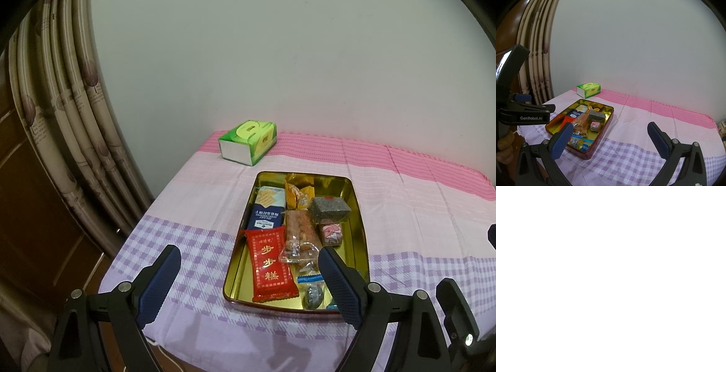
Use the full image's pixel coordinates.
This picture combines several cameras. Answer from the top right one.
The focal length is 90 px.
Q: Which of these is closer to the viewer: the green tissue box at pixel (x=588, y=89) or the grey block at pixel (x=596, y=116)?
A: It looks like the grey block is nearer.
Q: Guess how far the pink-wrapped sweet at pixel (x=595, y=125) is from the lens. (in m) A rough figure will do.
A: 0.30m.
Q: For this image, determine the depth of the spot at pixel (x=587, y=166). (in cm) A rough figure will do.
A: Looks like 18cm.
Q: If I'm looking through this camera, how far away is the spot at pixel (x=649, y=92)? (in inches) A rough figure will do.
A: Close to 22in.
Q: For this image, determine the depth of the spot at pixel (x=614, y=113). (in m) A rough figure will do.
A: I'd estimate 0.42m.
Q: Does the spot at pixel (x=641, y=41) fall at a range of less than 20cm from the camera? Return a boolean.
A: False
